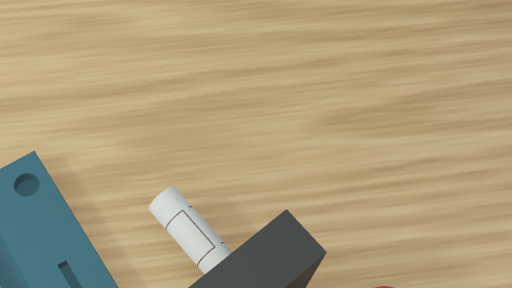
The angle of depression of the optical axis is 63°.
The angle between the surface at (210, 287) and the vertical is 90°.
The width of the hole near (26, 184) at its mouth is 16 mm.
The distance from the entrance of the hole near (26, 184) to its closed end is 10 mm.
